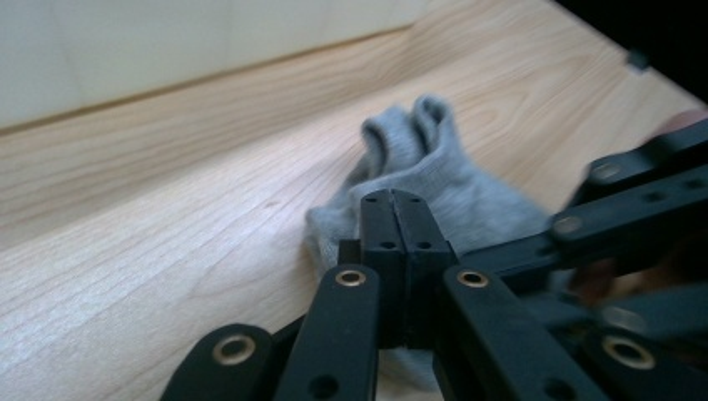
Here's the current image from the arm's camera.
i need the depth for the grey sock at pixel [451, 179]
Use centimetres. Format: JSON Answer: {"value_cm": 11.8}
Measure the straight-line distance from the surface at [363, 60] to the grey sock at pixel [451, 179]. Use centimetres. Format: JSON Answer: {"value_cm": 12.6}
Work out how far the surface at [600, 27] is from the surface at [60, 360]. Use centimetres. Format: JSON Answer: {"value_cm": 54.3}
How far does the camera sit from the surface at [60, 360] in centimetres? Format: JSON Answer: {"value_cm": 9.1}
distance from camera to the surface at [217, 154] in centimetres? Format: JSON Answer: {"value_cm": 14.3}
